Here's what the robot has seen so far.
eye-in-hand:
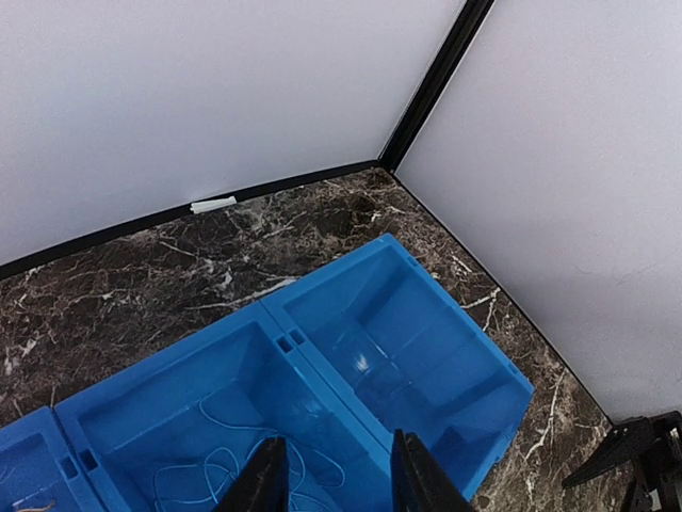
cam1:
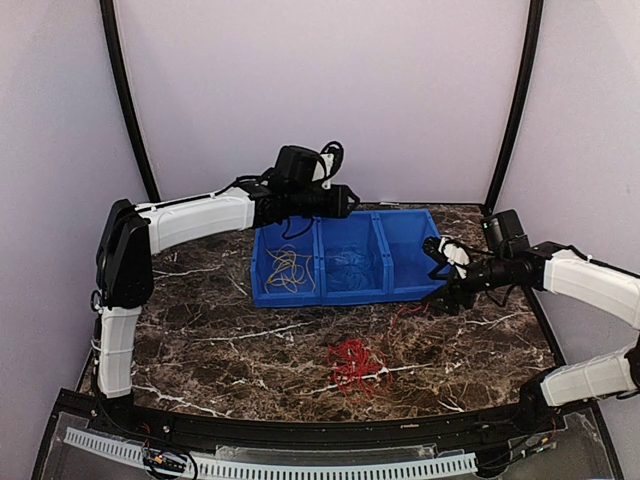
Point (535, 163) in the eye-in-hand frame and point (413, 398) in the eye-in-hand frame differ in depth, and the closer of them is point (413, 398) in the eye-in-hand frame.
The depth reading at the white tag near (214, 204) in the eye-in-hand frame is 45.9 centimeters.
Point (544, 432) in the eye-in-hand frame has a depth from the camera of 38.7 centimeters.
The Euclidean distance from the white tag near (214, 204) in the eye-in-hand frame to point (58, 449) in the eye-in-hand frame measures 36.7 centimeters.
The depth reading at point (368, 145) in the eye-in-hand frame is 63.6 centimeters.
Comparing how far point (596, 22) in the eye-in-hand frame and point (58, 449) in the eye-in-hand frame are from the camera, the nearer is point (58, 449) in the eye-in-hand frame.
